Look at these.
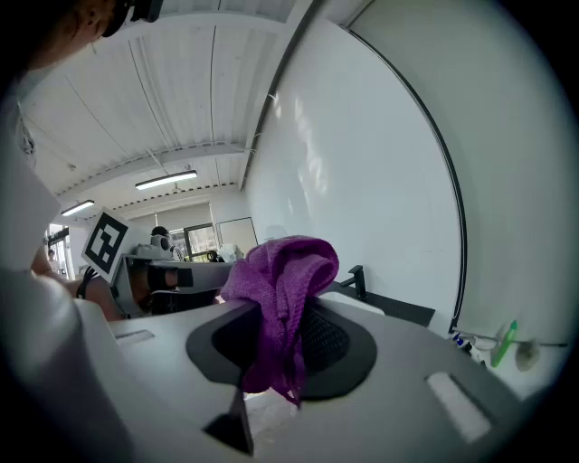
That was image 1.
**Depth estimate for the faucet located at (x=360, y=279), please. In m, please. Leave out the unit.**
0.73

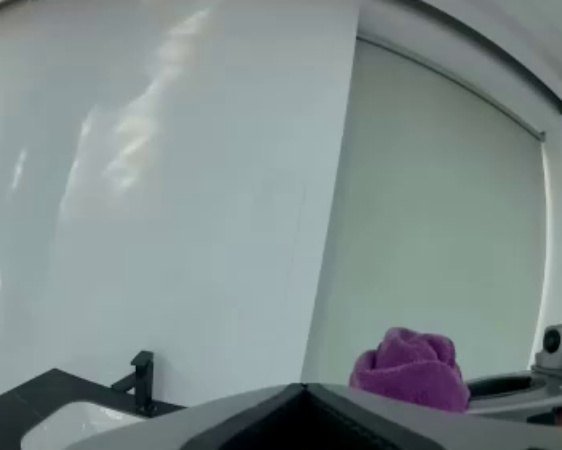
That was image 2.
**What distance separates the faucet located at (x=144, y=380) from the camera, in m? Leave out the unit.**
0.60

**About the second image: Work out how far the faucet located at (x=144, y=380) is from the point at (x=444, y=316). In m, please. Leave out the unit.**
1.29

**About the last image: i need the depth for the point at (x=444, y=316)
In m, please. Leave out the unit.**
0.96

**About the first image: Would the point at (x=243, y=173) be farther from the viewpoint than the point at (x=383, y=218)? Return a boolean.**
True

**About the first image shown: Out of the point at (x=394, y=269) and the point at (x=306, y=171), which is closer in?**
point at (x=394, y=269)

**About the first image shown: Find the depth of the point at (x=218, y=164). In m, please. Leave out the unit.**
2.84

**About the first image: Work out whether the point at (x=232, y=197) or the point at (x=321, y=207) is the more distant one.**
point at (x=232, y=197)

